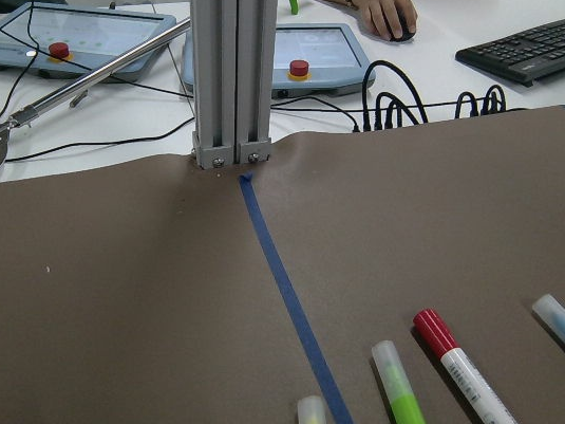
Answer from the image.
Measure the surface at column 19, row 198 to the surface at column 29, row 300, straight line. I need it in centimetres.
11.2

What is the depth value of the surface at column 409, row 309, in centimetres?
34.7

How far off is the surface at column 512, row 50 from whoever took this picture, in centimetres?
88.0

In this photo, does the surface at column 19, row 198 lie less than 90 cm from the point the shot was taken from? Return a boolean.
True

